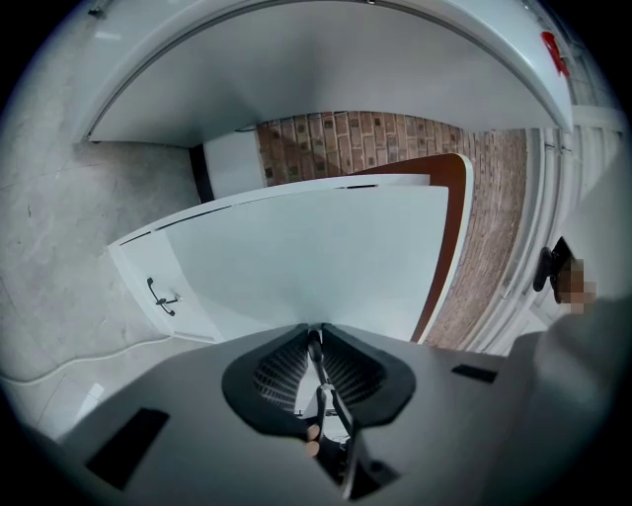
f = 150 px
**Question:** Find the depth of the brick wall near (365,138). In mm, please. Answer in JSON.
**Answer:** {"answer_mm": 580}

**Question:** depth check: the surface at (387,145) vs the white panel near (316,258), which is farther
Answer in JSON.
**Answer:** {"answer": "surface at (387,145)"}

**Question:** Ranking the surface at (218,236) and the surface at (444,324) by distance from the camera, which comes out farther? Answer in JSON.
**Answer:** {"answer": "surface at (444,324)"}

